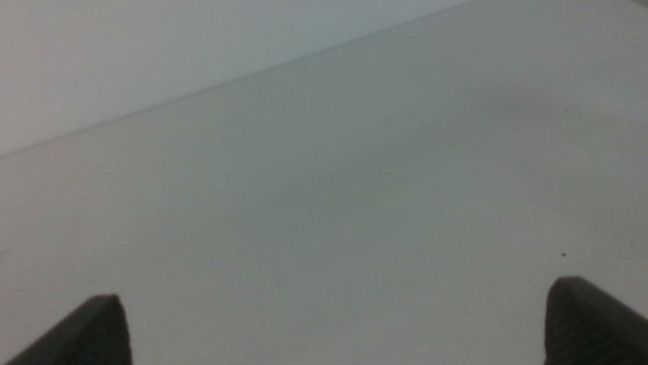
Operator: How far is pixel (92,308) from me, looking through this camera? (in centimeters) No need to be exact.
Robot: 11 centimeters.
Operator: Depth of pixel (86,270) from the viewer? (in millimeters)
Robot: 520 millimeters.
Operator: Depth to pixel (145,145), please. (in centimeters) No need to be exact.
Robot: 64 centimeters.
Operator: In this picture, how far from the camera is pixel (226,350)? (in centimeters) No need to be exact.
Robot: 46 centimeters.
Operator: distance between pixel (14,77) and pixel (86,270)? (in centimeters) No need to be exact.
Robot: 18 centimeters.
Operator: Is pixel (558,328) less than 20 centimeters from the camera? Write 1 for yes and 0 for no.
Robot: 1
